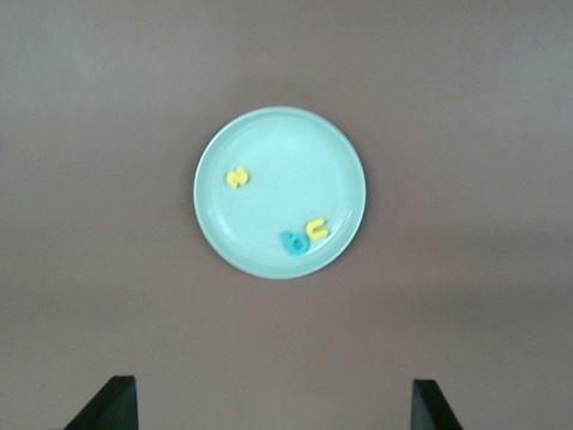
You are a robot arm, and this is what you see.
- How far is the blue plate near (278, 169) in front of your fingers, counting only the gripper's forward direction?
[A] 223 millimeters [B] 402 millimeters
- [B] 402 millimeters
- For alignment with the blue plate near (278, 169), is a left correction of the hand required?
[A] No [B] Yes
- [B] Yes
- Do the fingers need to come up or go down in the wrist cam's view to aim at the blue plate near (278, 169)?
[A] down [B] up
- [B] up
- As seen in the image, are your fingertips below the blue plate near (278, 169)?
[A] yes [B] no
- [A] yes
